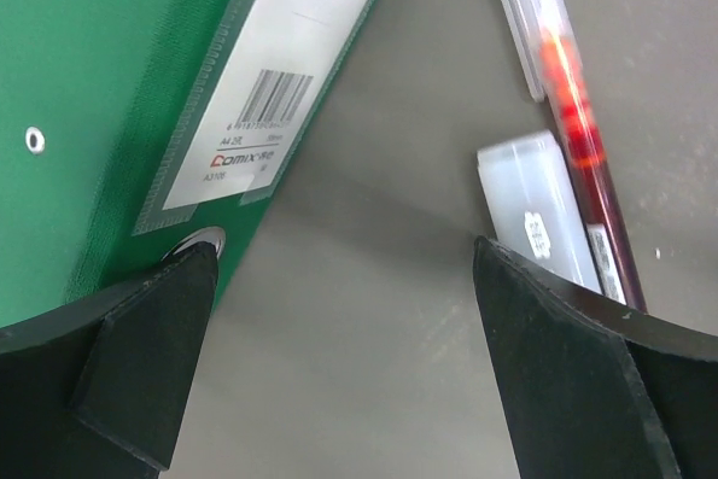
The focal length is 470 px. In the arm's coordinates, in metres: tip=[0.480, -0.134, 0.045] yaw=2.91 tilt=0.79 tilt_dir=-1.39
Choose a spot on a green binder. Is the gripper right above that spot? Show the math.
Green binder: at (145, 51)
Going straight down, the gripper lands at: (361, 236)
Gap right in the picture: about -0.017 m
Gap up in the picture: about 0.056 m
Picture right, in the arm's axes = (cos(yaw), sin(yaw)) = (cos(2.91), sin(2.91)) = (-0.973, 0.230)
Picture up, in the arm's axes = (-sin(yaw), cos(yaw)) = (-0.230, -0.973)
Move = gap right * picture right + gap up * picture up = -0.017 * (-0.973, 0.230) + 0.056 * (-0.230, -0.973) = (0.004, -0.058) m
Goal = tip + move = (0.480, -0.134) + (0.004, -0.058) = (0.484, -0.192) m
Length of the move = sqrt(0.004^2 + (-0.058)^2) = 0.058 m
Lined up (within 0.02 m)? 0.058 >= 0.02, so no
